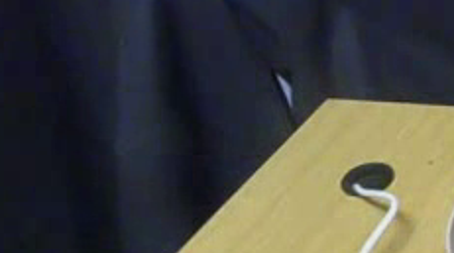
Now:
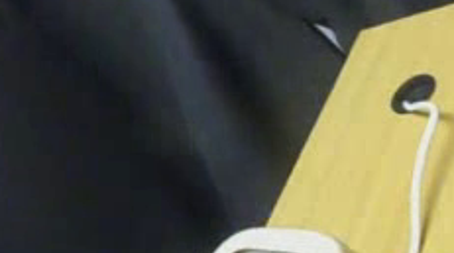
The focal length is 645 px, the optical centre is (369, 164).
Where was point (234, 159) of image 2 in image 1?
[150, 178]
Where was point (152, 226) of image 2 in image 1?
[42, 214]
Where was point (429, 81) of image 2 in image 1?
[387, 172]
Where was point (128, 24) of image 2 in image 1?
[101, 6]
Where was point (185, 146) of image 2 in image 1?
[105, 145]
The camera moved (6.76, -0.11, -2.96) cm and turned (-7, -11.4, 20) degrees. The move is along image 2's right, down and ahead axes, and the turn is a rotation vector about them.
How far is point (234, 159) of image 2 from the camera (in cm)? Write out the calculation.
Same point in image 1: (150, 178)
Lens distortion: too large to triangulate
Estimated depth ~ 107.2 cm
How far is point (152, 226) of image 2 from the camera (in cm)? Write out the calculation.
Same point in image 1: (42, 214)
Lens distortion: too large to triangulate
Estimated depth ~ 98.7 cm
